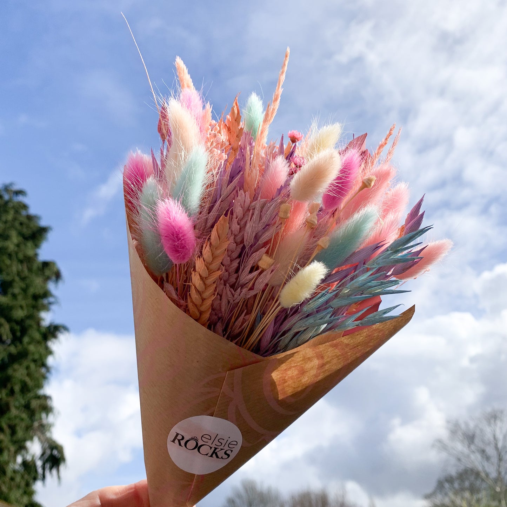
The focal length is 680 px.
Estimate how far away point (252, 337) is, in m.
0.389
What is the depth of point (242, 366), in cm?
38.6
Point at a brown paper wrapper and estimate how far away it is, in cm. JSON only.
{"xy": [224, 384], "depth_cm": 39.3}
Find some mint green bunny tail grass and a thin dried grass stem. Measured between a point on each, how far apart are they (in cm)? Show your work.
Mint green bunny tail grass: pixel (152, 230), depth ≈ 38.1 cm
Thin dried grass stem: pixel (270, 112), depth ≈ 41.6 cm
Difference in the image plane ≈ 10.0 cm
Depth difference = 41.6 − 38.1 = 3.5 cm
Straight-line distance = √(difference in the image plane² + depth difference²) = √(10.0² + 3.5²) = 10.6 cm
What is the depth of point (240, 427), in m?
0.421
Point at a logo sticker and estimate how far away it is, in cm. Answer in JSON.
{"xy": [203, 444], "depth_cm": 42.6}
